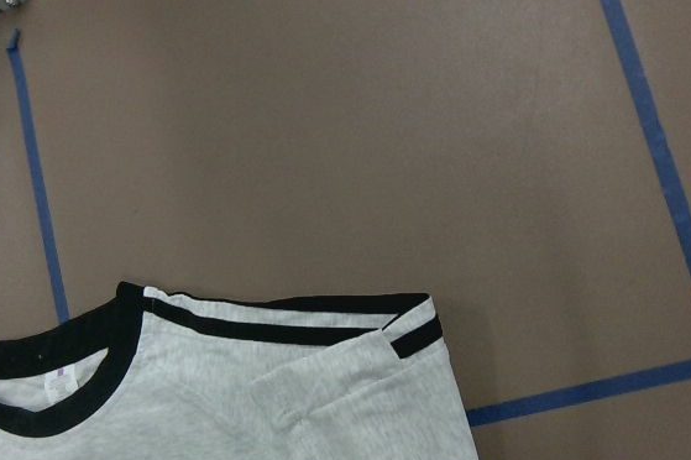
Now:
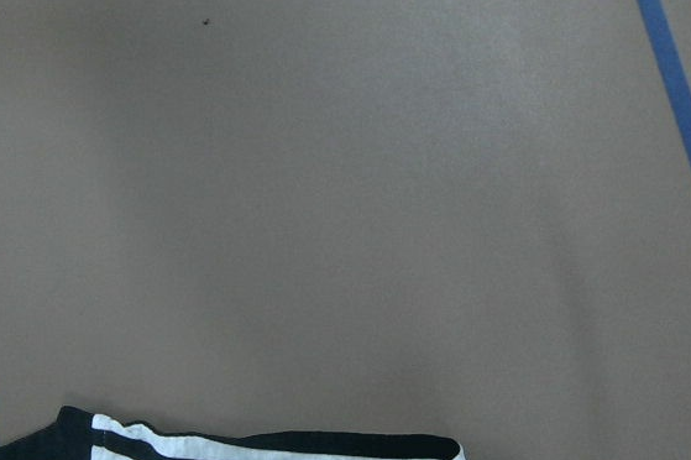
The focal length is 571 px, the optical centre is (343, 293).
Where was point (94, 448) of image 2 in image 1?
[144, 313]
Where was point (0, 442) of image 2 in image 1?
[71, 315]
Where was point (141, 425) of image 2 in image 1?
[182, 295]
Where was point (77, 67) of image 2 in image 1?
[135, 18]
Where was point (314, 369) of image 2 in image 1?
[318, 246]
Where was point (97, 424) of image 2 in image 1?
[147, 294]
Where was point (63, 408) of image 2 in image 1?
[120, 283]
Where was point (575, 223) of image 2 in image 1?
[528, 120]
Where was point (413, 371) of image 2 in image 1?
[396, 245]
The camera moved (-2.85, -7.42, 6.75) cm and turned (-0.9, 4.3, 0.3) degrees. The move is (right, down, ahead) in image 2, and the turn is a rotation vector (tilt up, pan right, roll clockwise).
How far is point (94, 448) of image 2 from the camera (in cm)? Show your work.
In image 1: (144, 313)
Lens distortion: small
Without the rotation = (144, 313) rotated by (0.9, -4.3, -0.3) degrees = (95, 306)
Shift in y = 306 - 448 = -142 px
Pixels from centre = 306 - 293 = 13 px
Depth = (focal length * move down - pixels from centre * move ahead) / shift = (571 * (-7.42) - 13 * 6.75) / (-142) = (-4236.82 - 87.75) / (-142) = -4324.57 / (-142) = 30.5 cm
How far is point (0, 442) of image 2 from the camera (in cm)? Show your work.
In image 1: (71, 315)
Lens distortion: small
Without the rotation = (71, 315) rotated by (0.9, -4.3, -0.3) degrees = (17, 308)
Shift in y = 308 - 442 = -134 px
Pixels from centre = 308 - 293 = 15 px
Depth = (focal length * move down - pixels from centre * move ahead) / shift = (571 * (-7.42) - 15 * 6.75) / (-134) = (-4236.82 - 101.25) / (-134) = -4338.07 / (-134) = 32.4 cm
